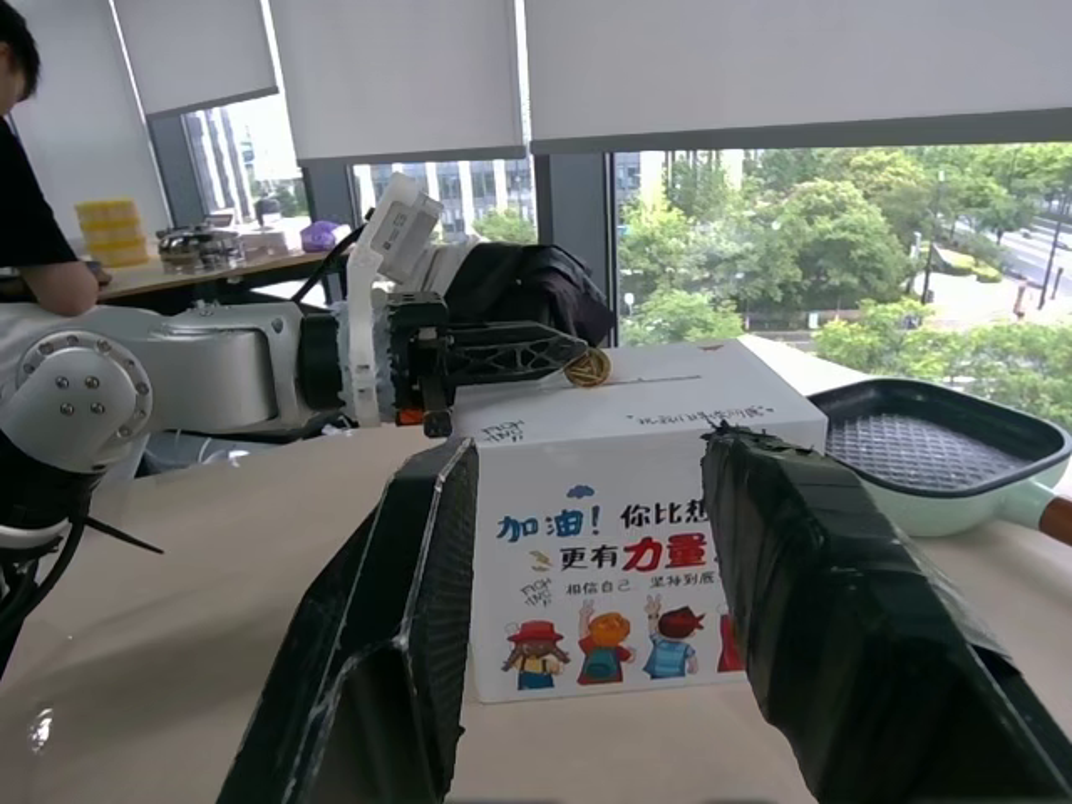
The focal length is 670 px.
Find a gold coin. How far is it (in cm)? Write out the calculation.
Position in the image: (585, 367)
Edges: (576, 384), (605, 354)
Apparent size = sqrt((605 - 576)**2 + (384 - 354)**2) = 42 px
Actual size ~ 2.2 cm
Depth = focal length * actual size / apparent size = 670 * 2.2 / 42 = 35.1 cm
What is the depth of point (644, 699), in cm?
34.1
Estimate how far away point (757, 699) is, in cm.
7.9
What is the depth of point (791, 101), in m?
0.705
